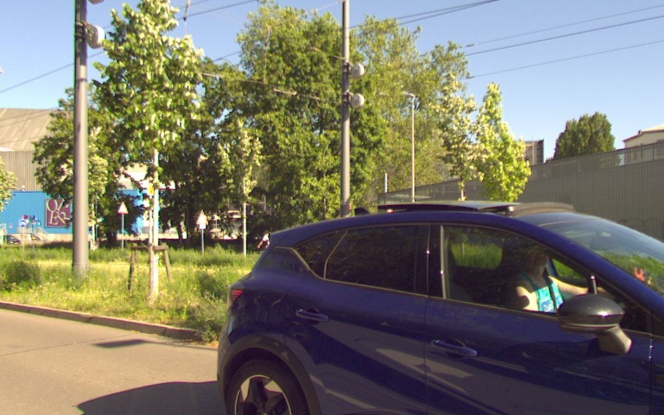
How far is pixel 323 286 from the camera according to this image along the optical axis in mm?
3794

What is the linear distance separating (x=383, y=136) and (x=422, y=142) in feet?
46.6

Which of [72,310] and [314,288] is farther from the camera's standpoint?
[72,310]

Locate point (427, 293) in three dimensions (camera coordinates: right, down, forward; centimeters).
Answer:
(62, 54, 433)

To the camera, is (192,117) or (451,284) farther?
(192,117)

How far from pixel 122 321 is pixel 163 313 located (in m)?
0.98

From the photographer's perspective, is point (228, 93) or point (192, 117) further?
point (228, 93)

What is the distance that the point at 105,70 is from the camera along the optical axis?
11.5m

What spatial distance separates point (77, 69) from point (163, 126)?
5.05 metres

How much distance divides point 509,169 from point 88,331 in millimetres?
28929

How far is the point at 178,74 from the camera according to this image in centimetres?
1213

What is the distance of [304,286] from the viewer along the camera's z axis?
3.92 meters

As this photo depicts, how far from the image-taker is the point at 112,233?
53776 millimetres

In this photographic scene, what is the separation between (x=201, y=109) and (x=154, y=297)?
3505 mm

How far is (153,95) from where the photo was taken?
11773mm

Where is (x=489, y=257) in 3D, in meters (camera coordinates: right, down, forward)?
(0.75, 0.24, 3.22)

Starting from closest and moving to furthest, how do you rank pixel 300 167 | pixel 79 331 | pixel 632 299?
pixel 632 299 → pixel 79 331 → pixel 300 167

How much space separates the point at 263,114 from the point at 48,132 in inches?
843

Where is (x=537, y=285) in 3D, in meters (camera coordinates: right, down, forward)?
(0.96, 0.35, 3.13)

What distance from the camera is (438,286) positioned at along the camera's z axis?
428 centimetres

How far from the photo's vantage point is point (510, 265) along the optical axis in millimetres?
3312

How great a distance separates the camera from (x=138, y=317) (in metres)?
10.2

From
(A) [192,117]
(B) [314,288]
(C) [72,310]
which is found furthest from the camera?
(A) [192,117]
